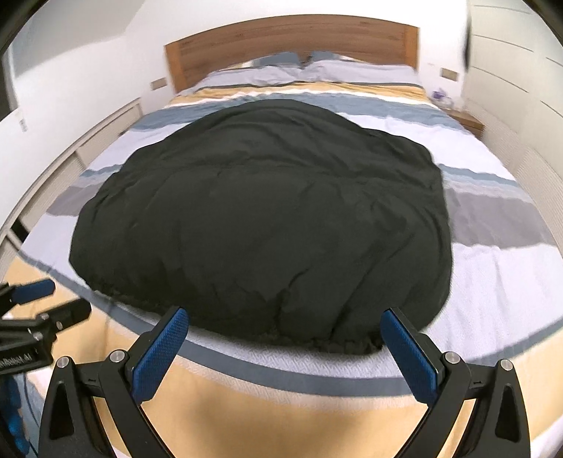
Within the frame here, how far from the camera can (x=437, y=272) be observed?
0.15 metres

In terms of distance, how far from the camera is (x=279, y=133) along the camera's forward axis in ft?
0.80

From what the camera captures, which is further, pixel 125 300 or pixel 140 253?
pixel 125 300

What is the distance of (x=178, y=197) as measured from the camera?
0.20 metres

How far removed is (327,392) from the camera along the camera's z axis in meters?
0.17

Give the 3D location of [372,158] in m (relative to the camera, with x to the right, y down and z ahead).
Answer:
(0.103, -0.081, 0.237)

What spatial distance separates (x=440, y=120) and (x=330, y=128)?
0.58 m

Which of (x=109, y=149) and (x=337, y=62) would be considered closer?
(x=109, y=149)

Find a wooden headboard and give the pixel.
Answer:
[291, 42]

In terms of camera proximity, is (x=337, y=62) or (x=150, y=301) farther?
(x=337, y=62)

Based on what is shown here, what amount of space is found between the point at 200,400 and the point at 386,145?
0.36 meters

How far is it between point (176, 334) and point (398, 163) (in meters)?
0.28

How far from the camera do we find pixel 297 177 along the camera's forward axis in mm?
200

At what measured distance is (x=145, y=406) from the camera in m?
0.16

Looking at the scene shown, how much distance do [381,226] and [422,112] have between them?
69.3cm

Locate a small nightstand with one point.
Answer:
[466,122]

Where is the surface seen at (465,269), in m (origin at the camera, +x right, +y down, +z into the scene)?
(0.252, 0.052, 0.231)

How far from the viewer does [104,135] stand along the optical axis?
4.032 ft

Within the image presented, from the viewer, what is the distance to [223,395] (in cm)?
17.7
